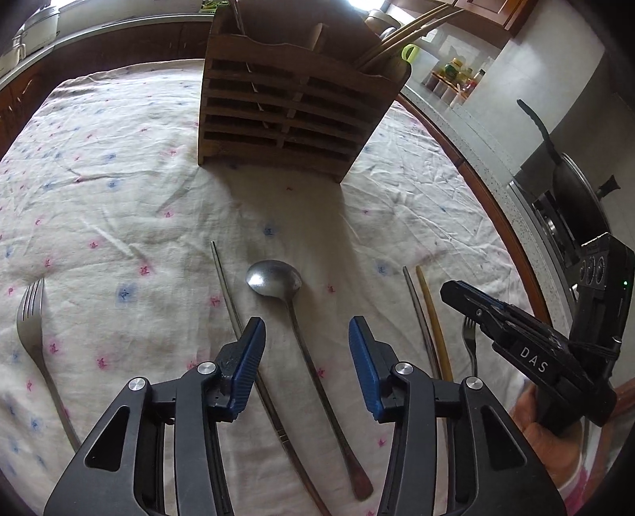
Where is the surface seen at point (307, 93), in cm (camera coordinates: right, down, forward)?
(0.2, -12.2, 15.0)

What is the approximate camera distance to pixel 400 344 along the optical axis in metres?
0.167

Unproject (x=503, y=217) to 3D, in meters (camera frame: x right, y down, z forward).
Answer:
(0.386, -0.084, 0.356)

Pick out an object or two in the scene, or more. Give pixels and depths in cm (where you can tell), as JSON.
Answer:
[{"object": "fork", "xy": [29, 317]}, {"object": "thin metal chopstick", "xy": [224, 288], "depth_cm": 14.4}]

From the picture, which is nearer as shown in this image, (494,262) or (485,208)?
(494,262)

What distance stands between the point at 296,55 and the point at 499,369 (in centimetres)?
35.0

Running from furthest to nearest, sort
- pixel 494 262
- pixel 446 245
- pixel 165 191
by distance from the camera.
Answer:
pixel 494 262 > pixel 446 245 > pixel 165 191

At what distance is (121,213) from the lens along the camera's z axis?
0.457ft

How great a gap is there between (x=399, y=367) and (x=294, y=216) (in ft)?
0.466

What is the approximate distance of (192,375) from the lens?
71 millimetres

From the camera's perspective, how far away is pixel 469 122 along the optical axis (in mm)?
636

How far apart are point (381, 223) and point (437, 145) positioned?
0.369 m

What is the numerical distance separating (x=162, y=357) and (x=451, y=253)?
11.45 inches

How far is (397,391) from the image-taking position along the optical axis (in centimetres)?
7.1

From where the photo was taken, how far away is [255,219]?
0.178m

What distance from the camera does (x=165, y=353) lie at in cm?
11.2

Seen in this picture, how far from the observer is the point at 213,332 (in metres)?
0.128

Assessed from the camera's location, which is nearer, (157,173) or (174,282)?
(174,282)
